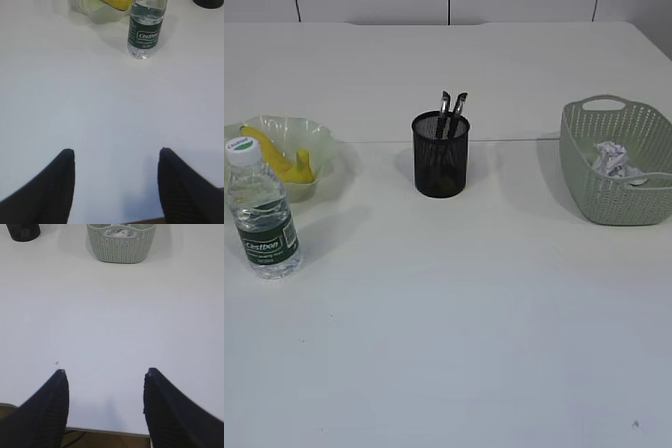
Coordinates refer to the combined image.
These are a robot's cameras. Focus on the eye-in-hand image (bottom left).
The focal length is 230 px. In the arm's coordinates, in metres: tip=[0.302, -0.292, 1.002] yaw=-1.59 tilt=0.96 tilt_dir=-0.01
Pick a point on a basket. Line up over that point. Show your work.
Basket: pixel (120, 245)
Going straight down, the gripper lands at: (106, 430)
Gap right in the image ~ 0.038 m
Gap up in the image ~ 0.356 m
Image right, in the arm's axes = (cos(yaw), sin(yaw)) = (cos(-1.59), sin(-1.59)) = (-0.019, -1.000)
Image up, in the arm's axes = (-sin(yaw), cos(yaw)) = (1.000, -0.019)
Move = gap right * image right + gap up * image up = 0.038 * (-0.019, -1.000) + 0.356 * (1.000, -0.019) = (0.355, -0.045) m
New position = tip + move = (0.302, -0.292) + (0.355, -0.045) = (0.657, -0.337) m
Length of the move = sqrt(0.355**2 + (-0.045)**2) = 0.358 m
Lined up to begin with (within 0.02 m)? 0.358 >= 0.02, so no
